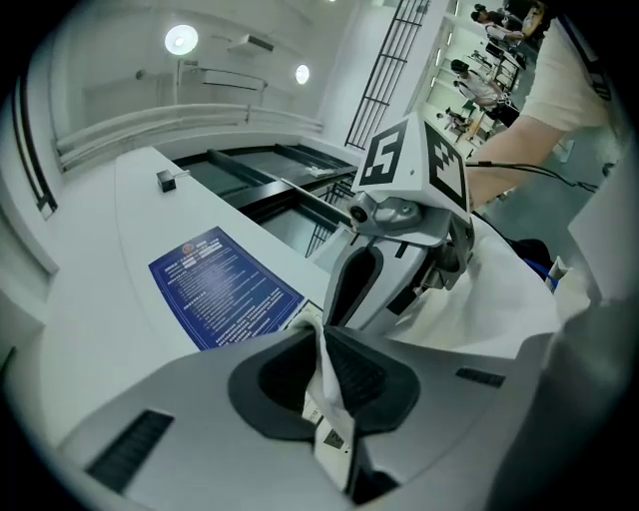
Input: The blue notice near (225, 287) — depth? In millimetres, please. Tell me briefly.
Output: The blue notice near (225, 287) sits 400mm from the camera.
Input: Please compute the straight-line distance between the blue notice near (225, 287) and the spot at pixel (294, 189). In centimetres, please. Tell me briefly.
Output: The straight-line distance between the blue notice near (225, 287) and the spot at pixel (294, 189) is 140.5cm.
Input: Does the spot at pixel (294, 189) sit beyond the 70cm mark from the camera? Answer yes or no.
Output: yes
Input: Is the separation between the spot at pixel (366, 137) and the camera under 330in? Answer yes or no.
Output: yes
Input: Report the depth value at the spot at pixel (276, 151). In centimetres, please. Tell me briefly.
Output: The distance between the lens and the spot at pixel (276, 151) is 329.2cm.
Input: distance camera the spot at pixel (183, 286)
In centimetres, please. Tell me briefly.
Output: Looking through the camera, the spot at pixel (183, 286) is about 35.6cm away.
